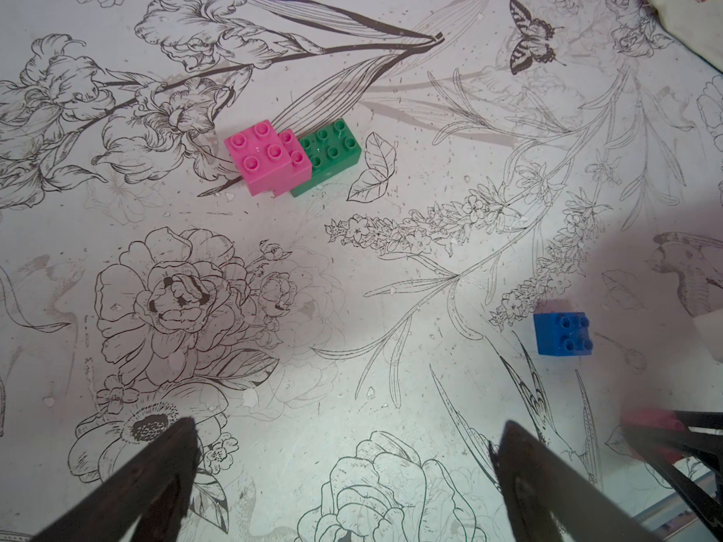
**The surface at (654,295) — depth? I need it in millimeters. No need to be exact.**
around 293 millimeters

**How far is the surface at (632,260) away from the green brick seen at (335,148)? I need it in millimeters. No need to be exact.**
around 292 millimeters

